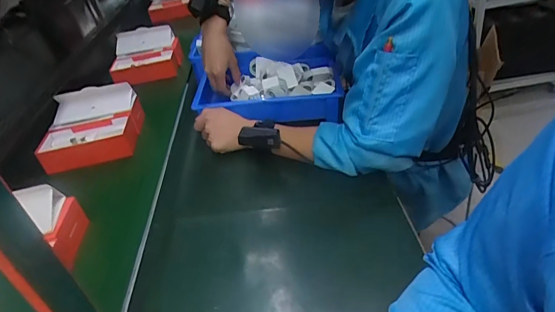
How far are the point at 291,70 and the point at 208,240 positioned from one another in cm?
45.4

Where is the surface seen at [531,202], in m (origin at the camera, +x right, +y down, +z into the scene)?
(0.175, 0.032, 0.268)

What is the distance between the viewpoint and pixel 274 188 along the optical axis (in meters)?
0.703

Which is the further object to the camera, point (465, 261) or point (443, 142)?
point (443, 142)

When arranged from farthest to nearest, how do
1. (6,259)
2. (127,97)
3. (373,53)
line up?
1. (127,97)
2. (373,53)
3. (6,259)

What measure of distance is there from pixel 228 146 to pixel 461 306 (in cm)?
49.3

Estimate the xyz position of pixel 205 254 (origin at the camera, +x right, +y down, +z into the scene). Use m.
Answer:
(-0.102, 0.141, 0.557)

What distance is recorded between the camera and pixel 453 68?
61.5 centimetres

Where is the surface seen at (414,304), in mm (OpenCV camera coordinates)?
(129, 140, 367)

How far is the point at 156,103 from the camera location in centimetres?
117.2

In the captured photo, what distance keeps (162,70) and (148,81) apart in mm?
68

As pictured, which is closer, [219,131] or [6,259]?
[6,259]

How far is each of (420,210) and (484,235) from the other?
76.2 centimetres

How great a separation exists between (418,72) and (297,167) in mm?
256

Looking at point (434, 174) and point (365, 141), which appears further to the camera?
point (434, 174)

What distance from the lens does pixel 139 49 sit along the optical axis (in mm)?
1212

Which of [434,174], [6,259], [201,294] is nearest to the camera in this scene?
[6,259]

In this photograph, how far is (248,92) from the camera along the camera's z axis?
84.2cm

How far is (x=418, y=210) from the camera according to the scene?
3.414 ft

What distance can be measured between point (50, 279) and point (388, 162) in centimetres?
50.2

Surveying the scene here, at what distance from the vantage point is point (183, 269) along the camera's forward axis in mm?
532

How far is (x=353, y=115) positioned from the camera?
633mm

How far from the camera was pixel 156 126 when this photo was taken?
1.205 m
